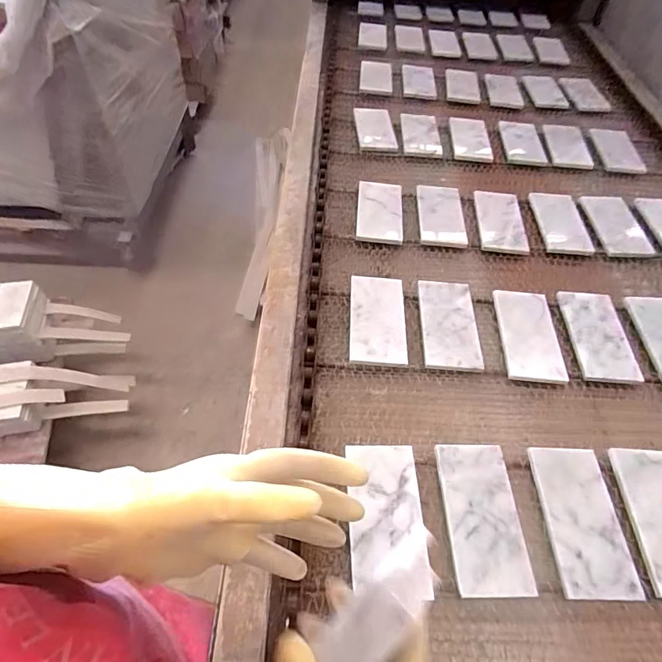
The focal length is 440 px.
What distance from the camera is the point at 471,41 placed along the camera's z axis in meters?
1.391

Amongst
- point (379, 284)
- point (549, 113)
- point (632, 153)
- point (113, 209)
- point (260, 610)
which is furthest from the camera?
point (113, 209)

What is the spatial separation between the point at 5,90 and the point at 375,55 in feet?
3.604

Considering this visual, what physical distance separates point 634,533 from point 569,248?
48.9cm

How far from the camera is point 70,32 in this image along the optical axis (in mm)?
1121

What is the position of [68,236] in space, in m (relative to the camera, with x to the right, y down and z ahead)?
(-1.015, -0.365, 1.707)

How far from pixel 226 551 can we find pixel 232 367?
130.9cm

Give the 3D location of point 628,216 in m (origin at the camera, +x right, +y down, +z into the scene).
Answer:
(0.589, -0.226, 0.874)

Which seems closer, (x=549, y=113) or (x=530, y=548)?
(x=530, y=548)

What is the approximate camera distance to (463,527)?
0.476 m

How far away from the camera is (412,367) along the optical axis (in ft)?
2.014

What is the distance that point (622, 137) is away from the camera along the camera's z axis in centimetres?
101.2

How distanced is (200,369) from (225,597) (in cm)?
120.1

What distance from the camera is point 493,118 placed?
1161mm

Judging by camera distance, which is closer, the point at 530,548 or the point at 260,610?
the point at 260,610

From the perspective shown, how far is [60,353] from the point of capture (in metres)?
1.299

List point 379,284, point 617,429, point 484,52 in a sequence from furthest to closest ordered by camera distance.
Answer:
point 484,52
point 379,284
point 617,429

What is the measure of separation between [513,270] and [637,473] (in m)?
0.365

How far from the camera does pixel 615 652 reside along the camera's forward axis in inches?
17.47

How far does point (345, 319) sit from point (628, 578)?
17.62 inches

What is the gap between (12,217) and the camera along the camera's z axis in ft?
5.535

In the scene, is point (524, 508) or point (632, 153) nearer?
point (524, 508)

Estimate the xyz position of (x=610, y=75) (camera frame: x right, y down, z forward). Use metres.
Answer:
(0.846, -0.772, 1.339)
